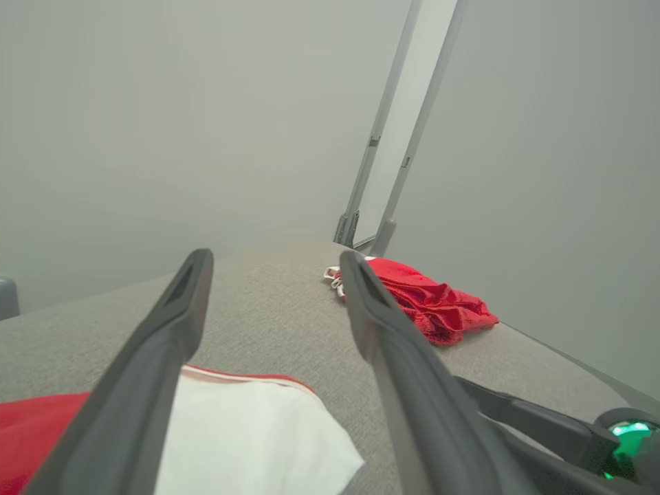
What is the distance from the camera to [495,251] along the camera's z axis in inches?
39.18

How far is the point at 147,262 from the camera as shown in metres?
0.637

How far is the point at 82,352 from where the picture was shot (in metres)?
0.230

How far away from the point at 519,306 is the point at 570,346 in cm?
14.5

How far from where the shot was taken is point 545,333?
957 mm

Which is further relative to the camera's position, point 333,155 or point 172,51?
point 333,155

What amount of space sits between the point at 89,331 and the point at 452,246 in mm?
980

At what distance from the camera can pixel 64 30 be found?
38.1cm

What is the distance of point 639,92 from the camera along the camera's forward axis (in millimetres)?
750

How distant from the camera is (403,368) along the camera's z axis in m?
0.071

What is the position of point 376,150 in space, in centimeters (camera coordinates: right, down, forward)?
(14.7, -31.1, 110.4)

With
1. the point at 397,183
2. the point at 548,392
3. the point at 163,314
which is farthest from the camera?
the point at 397,183

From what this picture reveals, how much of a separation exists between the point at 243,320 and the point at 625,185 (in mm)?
904

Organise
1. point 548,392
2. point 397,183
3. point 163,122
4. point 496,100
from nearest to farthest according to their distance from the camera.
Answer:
1. point 548,392
2. point 163,122
3. point 496,100
4. point 397,183

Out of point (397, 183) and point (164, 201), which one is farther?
point (397, 183)

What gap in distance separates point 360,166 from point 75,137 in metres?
0.811

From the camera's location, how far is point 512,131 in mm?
903

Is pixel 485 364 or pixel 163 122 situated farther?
pixel 163 122

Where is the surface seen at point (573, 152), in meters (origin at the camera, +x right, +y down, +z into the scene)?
(0.572, -0.225, 0.848)

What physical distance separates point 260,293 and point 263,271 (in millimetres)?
56

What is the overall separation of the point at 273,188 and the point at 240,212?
0.109 meters

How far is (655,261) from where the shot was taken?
79.7 centimetres

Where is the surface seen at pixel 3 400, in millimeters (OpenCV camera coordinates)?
(-198, 95, 179)
